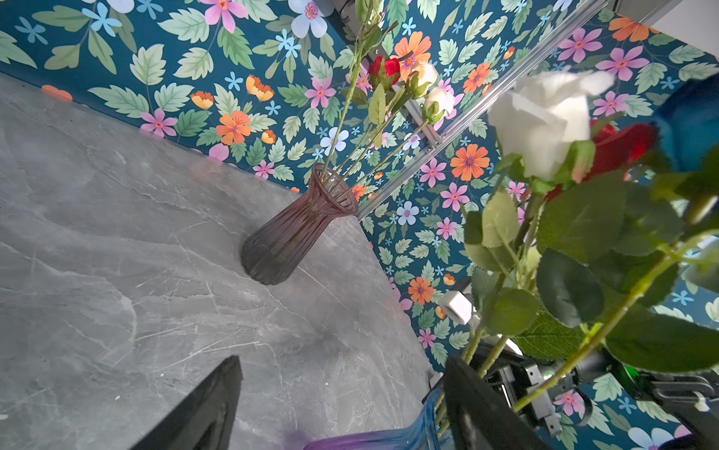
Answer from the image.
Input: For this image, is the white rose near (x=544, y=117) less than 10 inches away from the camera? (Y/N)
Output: Y
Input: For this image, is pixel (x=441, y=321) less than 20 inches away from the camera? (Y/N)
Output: N
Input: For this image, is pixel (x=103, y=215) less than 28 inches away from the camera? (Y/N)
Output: Y
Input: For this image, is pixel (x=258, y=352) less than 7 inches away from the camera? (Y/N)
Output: N
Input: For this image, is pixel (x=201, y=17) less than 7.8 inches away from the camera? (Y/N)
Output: N
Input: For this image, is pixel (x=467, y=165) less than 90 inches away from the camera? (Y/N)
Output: Y
